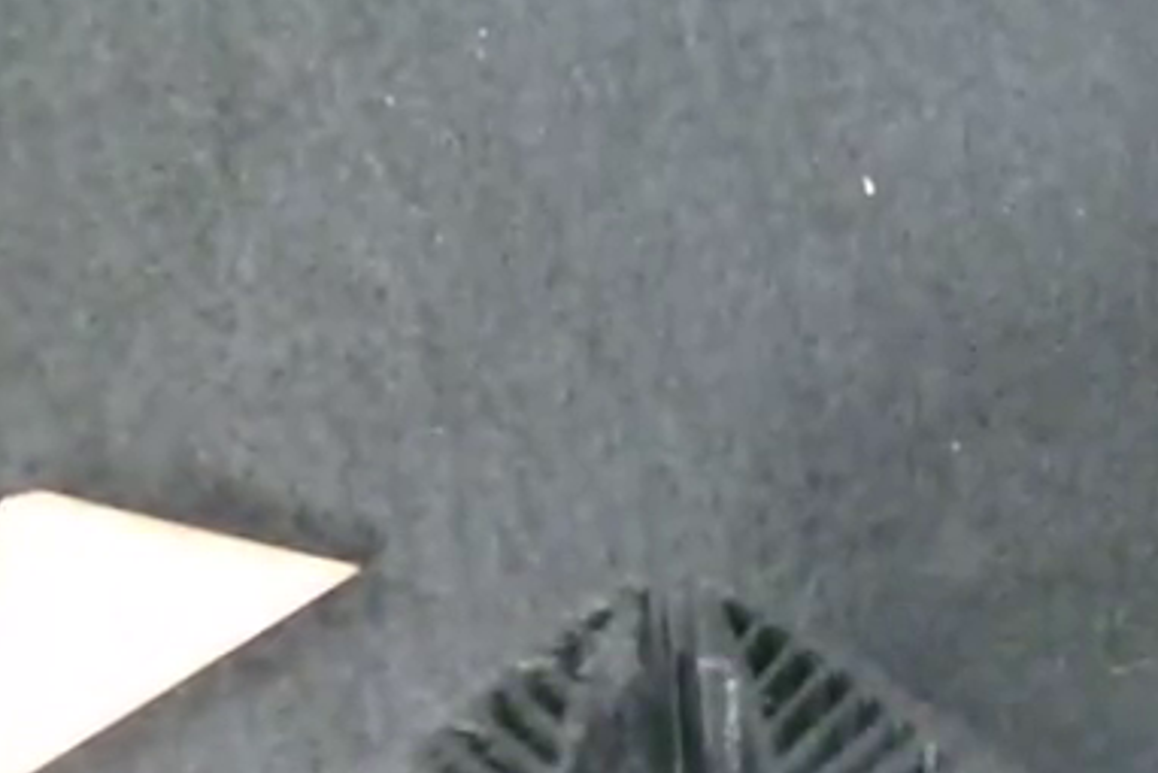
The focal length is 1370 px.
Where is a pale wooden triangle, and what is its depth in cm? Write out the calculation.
Location: (113, 619)
Edges: (25, 492), (152, 699)
Size in the image = √((152 − 25)² + (699 − 492)²) = 243 px
Real size ≈ 2.4 cm
Distance = focal length × real size ÷ size in the image = 1370 × 2.4 ÷ 243 = 13.5 cm
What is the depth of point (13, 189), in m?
0.146
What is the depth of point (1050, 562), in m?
0.144
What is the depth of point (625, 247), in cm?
14.4
